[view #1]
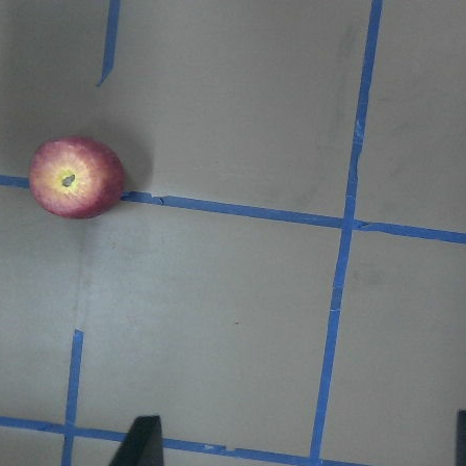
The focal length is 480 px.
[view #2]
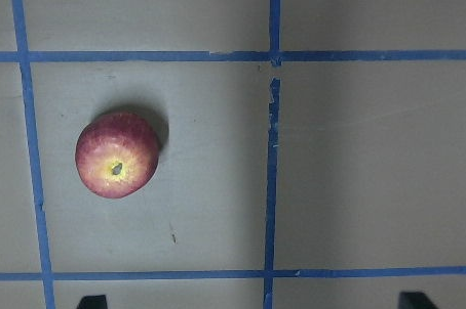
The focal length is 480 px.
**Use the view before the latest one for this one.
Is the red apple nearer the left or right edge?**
left

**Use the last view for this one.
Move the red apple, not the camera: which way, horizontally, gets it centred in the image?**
right

